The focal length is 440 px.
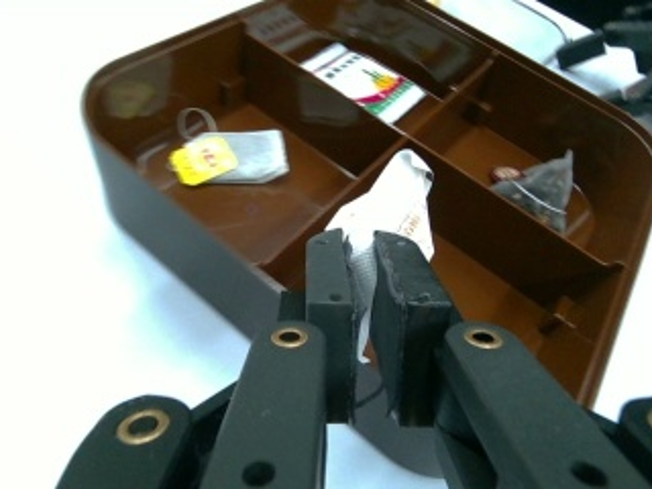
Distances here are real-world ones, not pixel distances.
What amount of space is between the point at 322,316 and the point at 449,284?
0.189 meters

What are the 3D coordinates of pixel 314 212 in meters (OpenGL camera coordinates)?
(-0.007, 0.018, -0.260)

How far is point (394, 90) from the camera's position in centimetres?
33.3

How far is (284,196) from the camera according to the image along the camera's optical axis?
0.262m

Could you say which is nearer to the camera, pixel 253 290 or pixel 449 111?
pixel 253 290

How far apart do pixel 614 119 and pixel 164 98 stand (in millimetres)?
277

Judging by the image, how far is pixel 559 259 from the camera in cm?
22.9

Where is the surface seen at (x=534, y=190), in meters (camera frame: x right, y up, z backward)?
(0.132, 0.034, -0.281)

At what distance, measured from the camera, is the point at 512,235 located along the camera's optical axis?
0.777 feet

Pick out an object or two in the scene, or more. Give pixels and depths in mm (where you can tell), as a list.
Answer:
- dark pyramid tea bag (540, 186): 280 mm
- white sachet (388, 208)
- yellow tag (229, 157): 258 mm
- printed packet (365, 80): 333 mm

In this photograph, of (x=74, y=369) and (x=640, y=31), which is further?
(x=640, y=31)

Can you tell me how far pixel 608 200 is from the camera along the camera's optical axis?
291 mm

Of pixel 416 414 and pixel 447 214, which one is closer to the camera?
pixel 416 414

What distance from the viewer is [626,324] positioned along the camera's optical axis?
263mm

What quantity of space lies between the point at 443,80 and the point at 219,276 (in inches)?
9.74

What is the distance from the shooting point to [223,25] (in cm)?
25.4

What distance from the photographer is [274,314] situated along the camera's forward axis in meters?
0.172

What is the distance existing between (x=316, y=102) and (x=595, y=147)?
19.0 cm
